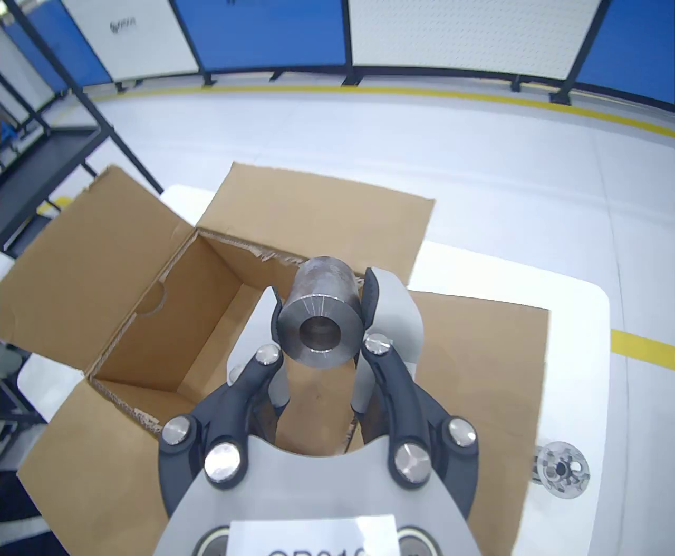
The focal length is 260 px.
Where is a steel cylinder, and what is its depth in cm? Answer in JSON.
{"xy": [322, 326], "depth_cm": 11.0}
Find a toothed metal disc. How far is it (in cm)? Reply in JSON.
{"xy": [562, 469], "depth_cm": 25.1}
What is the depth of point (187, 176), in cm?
175.3
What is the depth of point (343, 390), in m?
0.373
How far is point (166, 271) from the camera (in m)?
0.333
